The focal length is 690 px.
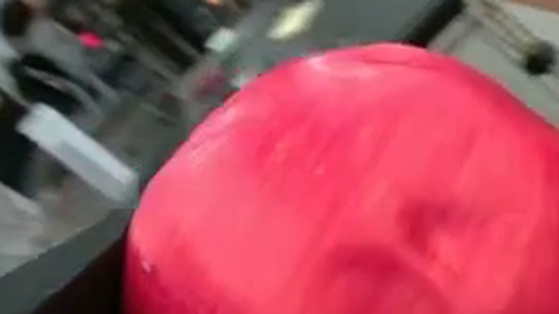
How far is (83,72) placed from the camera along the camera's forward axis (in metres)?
3.691

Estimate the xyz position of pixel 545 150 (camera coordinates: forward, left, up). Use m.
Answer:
(0.087, -0.034, 0.001)

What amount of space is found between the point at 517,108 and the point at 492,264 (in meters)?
0.025

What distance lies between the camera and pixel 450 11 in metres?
0.863

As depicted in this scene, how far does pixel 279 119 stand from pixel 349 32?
0.884 meters

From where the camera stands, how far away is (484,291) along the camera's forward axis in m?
0.078

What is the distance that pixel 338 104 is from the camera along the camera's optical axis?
88mm

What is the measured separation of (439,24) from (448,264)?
82.9cm

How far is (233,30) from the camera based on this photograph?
135.3 centimetres

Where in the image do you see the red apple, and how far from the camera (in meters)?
[389,262], 0.079 meters

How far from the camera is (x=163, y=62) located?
145.60 inches

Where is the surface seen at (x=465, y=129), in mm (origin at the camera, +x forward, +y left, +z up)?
(86, -24, 4)

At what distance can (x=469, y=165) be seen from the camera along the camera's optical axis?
0.273ft

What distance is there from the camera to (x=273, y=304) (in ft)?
0.261
